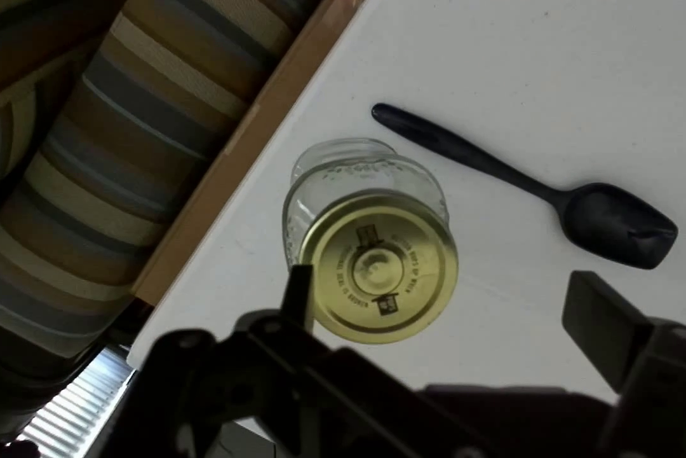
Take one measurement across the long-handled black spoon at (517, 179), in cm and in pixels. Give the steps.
Actual span ≈ 24.7 cm
Edges: (371, 110), (669, 250)
Apparent span = √((669 - 371)² + (250 - 110)²) = 329 px
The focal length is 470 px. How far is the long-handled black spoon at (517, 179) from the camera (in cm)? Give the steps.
Depth = focal length × actual span / apparent span = 470 × 24.7 / 329 = 35.3 cm
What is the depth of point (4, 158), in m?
0.373
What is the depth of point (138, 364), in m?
0.390
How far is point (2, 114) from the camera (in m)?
0.349
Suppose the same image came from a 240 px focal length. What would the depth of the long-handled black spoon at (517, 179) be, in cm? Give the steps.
Depth = focal length × actual span / apparent span = 240 × 24.7 / 329 = 18.0 cm
